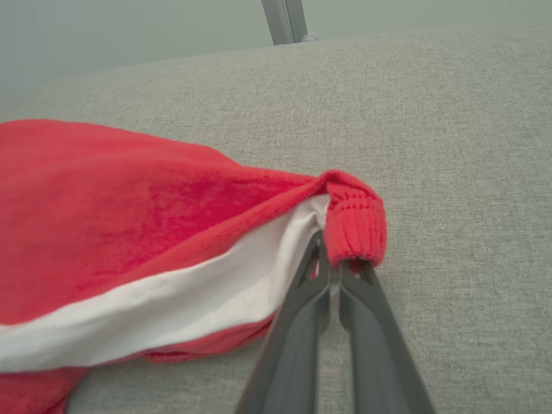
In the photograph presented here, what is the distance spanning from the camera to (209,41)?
2.163 ft

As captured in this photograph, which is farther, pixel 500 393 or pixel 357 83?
pixel 357 83

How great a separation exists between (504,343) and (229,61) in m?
0.335

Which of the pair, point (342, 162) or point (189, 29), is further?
point (189, 29)

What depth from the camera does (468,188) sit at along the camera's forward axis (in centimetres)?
16.2

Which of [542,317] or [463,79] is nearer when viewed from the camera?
[542,317]

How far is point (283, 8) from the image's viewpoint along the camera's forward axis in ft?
1.924

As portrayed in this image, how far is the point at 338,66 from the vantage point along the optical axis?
277 mm

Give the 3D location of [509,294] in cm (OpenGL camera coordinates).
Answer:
(10.2, -3.9, -12.4)

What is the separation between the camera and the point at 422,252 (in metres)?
0.146

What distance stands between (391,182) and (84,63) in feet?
2.675

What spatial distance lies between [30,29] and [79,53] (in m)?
0.098

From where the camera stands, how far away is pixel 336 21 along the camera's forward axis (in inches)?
23.18

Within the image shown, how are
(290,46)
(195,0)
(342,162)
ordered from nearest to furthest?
(342,162) < (290,46) < (195,0)

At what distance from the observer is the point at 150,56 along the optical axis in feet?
2.328

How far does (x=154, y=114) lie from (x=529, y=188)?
28.1 cm

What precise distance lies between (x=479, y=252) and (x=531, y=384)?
0.057m

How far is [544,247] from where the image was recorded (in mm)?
132

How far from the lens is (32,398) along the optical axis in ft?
0.458

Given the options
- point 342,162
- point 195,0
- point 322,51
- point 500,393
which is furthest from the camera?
point 195,0

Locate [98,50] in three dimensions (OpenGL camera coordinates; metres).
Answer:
(-0.375, 0.333, -0.729)

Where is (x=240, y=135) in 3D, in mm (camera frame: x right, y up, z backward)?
(-25, 52, -238)

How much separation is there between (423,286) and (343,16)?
59.4 centimetres
